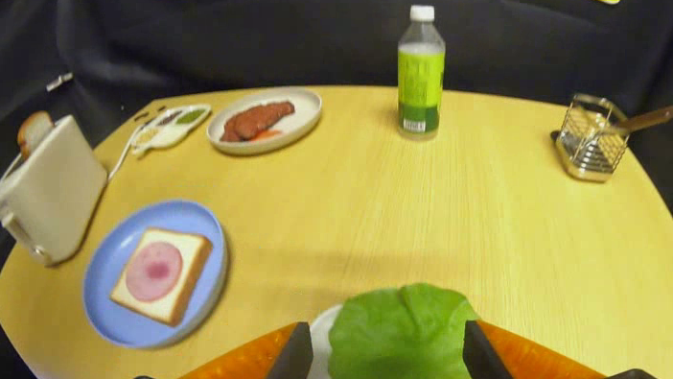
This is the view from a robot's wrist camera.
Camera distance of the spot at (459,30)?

roughly 20.0 inches

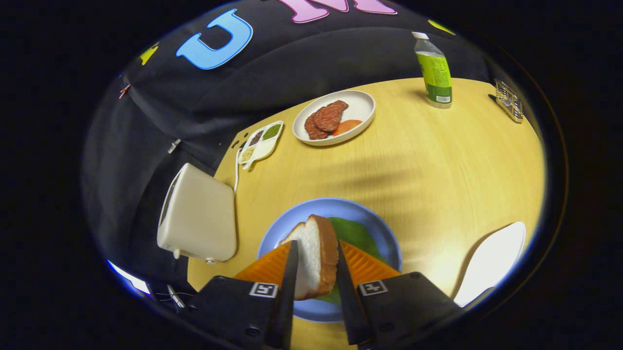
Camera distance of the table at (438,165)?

roughly 7.3 inches

